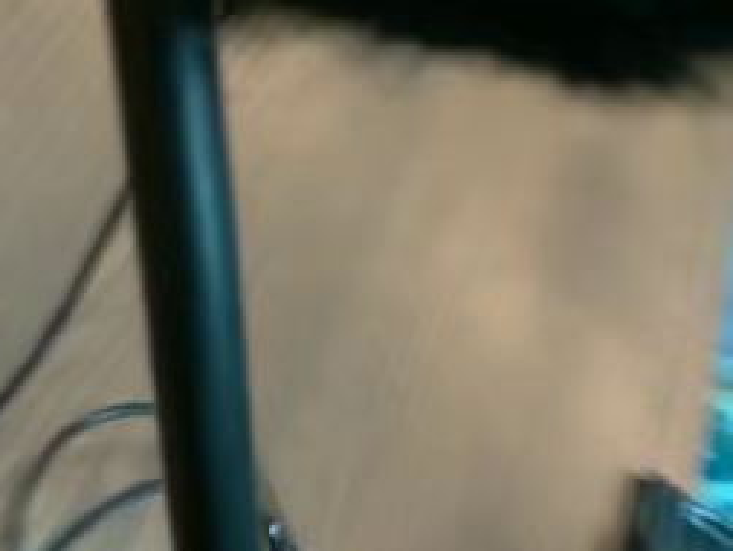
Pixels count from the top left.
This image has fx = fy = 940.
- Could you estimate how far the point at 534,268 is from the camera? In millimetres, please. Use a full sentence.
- In this image, the depth of the point at 534,268 is roughly 637mm.
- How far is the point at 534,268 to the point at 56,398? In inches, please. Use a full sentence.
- The vector from the point at 534,268 to the point at 56,398 has a length of 13.4in.
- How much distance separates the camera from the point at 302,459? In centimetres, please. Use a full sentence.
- In this image, the depth of the point at 302,459 is roughly 47.8cm.
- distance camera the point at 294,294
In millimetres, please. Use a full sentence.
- In camera coordinates, the point at 294,294 has a depth of 510mm.
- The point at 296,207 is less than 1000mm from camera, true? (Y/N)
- Y.
